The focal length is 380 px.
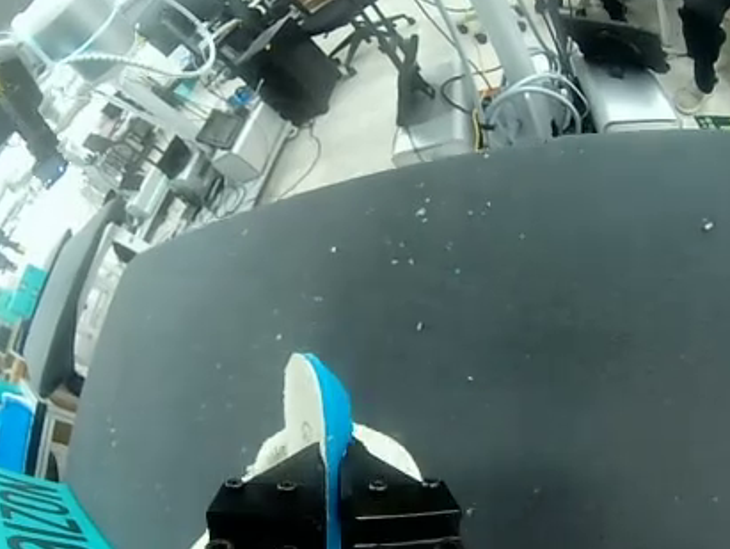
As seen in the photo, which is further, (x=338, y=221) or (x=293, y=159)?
(x=293, y=159)

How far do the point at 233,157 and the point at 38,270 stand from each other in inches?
65.35

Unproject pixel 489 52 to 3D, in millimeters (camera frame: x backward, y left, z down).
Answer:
(-1469, -593, -1055)

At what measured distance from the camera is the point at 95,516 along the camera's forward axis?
0.955 feet

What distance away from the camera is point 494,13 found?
683mm

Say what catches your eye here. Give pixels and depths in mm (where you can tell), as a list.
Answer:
- black table (604,338): 141 mm
- shoe (290,416)

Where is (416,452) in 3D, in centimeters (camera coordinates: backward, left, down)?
(-16.4, -2.6, 8.4)

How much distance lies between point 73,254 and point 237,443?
1.449 meters

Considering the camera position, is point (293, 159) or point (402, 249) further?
point (293, 159)

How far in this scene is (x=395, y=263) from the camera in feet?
0.750

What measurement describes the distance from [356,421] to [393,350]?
0.043 metres

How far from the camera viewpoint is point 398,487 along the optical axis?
0.278 feet

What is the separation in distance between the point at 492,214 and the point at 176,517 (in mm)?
317

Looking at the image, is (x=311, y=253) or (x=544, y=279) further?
(x=311, y=253)

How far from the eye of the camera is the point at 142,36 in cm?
161.9

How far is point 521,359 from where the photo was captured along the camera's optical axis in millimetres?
160

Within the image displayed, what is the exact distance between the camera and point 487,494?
136 millimetres

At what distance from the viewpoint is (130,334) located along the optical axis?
413 mm
